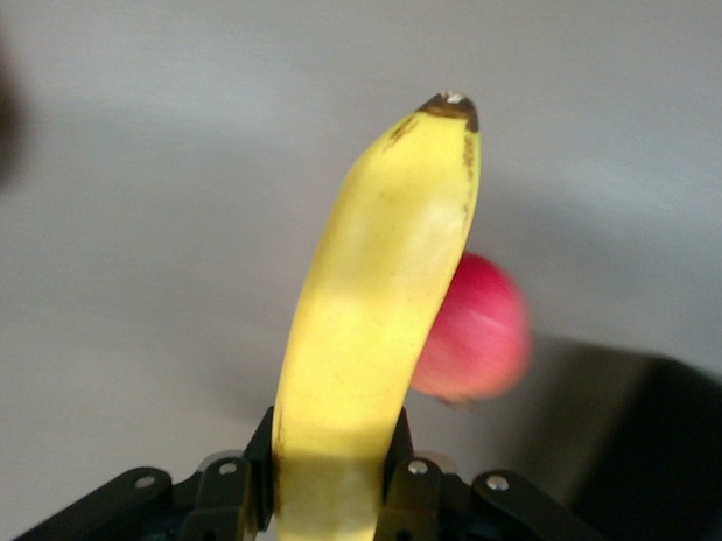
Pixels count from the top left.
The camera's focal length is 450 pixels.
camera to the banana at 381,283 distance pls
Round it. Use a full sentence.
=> The banana at 381,283 has a depth from the camera of 4 inches.
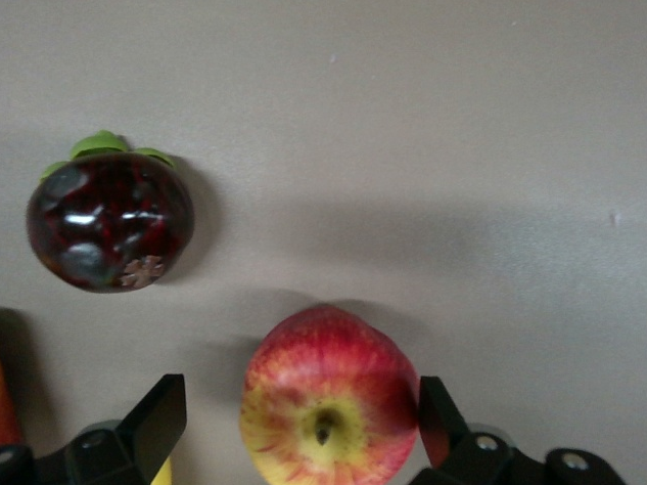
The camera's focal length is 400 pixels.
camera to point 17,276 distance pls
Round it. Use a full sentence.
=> Point 17,276 has a depth from the camera of 8 inches.
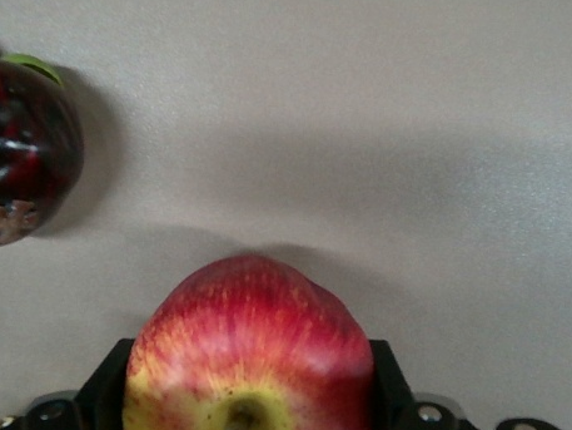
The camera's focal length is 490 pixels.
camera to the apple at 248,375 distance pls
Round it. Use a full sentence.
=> The apple at 248,375 has a depth from the camera of 5 inches.
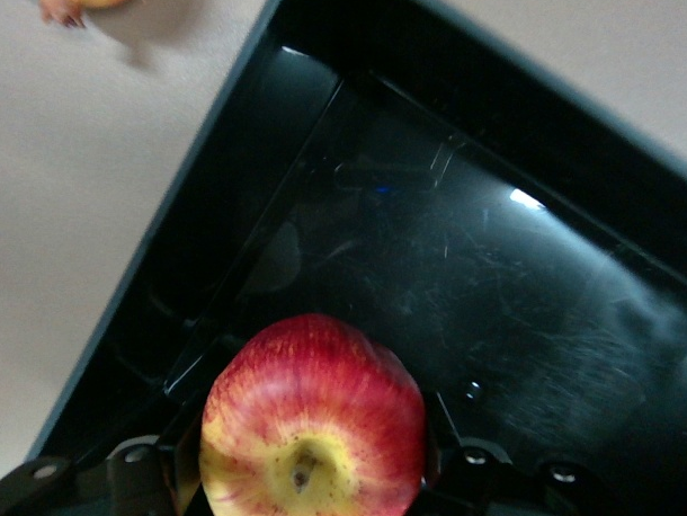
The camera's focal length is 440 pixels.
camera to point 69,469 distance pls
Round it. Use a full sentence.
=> Point 69,469 has a depth from the camera of 4 inches.
